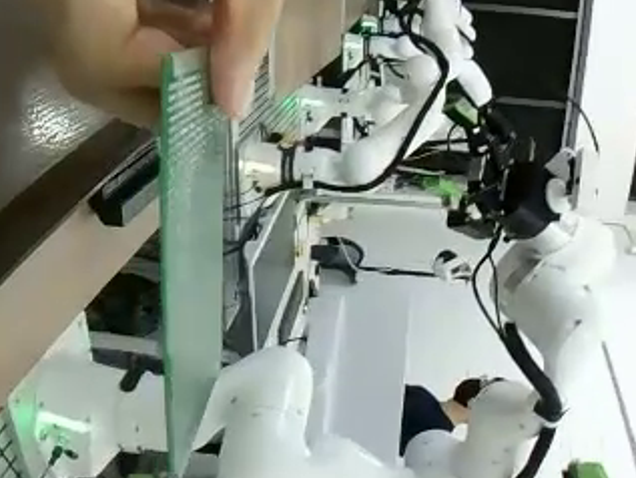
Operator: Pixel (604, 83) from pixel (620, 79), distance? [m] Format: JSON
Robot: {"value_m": 0.14}
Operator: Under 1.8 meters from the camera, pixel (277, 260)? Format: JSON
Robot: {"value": false}
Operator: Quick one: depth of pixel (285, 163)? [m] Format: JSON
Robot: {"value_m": 2.04}
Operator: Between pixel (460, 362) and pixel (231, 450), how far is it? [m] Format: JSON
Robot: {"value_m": 3.42}
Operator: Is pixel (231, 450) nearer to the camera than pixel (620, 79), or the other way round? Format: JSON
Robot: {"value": "pixel (231, 450)"}
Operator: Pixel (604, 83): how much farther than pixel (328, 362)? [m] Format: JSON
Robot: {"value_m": 2.84}
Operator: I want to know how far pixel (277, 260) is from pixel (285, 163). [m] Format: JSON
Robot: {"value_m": 0.53}
